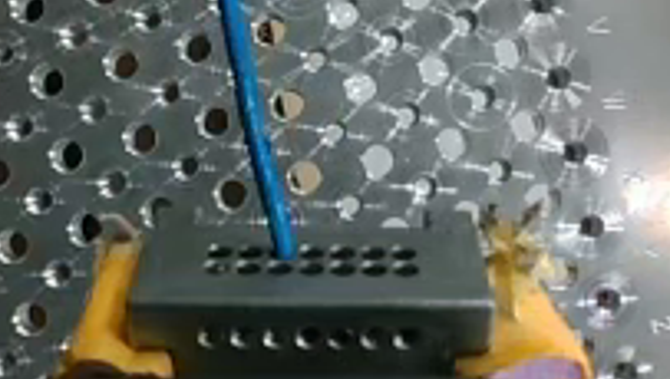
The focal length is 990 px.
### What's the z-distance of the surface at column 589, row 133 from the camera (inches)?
10.3 inches

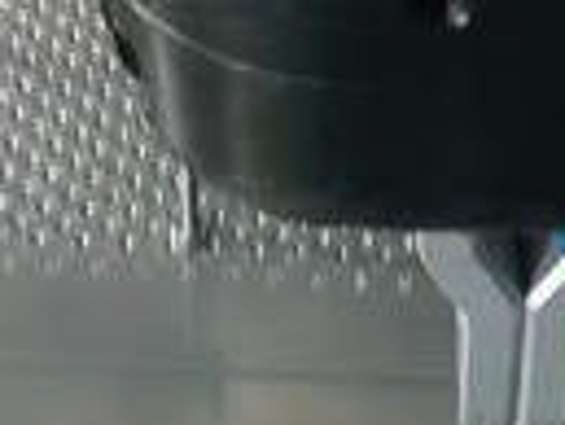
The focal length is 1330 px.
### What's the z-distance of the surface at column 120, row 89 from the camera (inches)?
27.3 inches

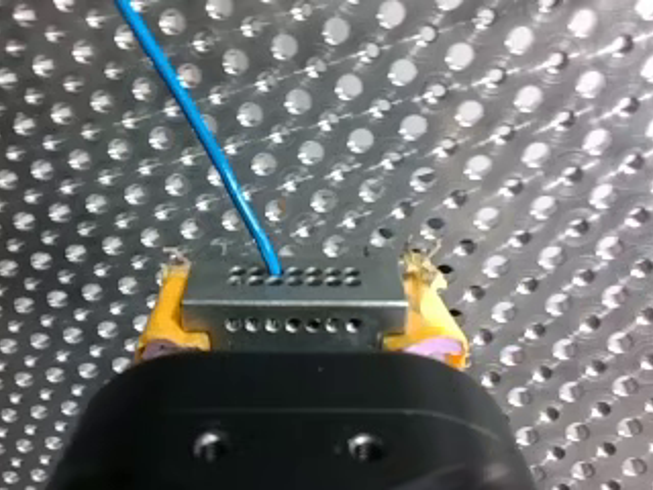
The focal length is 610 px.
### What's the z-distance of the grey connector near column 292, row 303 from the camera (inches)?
4.8 inches

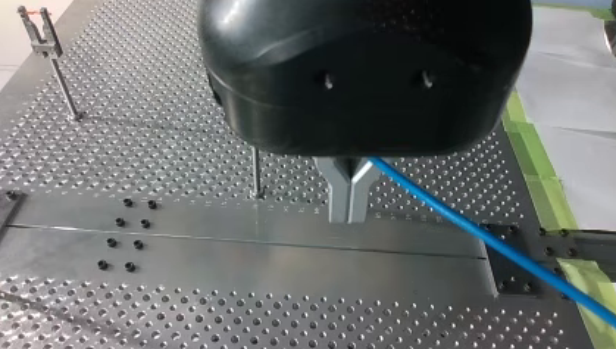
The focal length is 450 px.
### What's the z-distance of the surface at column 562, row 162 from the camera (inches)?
26.5 inches

